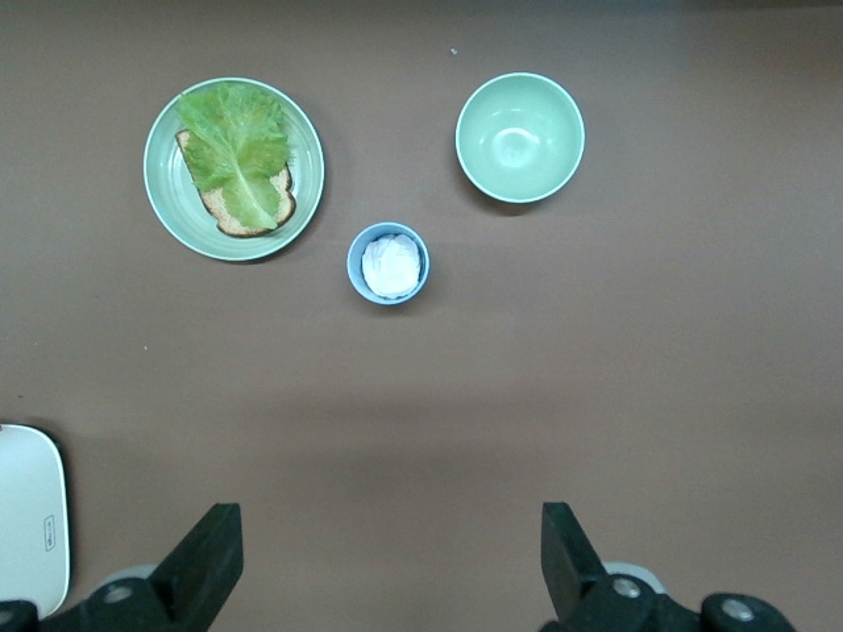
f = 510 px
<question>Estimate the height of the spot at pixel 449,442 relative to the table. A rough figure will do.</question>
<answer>0.00 meters</answer>
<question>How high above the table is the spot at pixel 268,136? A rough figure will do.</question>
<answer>0.04 meters</answer>
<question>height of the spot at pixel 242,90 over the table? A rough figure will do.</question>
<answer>0.03 meters</answer>
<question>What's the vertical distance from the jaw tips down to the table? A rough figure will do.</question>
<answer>0.44 meters</answer>
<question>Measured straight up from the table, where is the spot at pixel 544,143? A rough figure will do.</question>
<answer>0.02 meters</answer>
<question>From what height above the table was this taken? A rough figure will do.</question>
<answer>0.60 meters</answer>
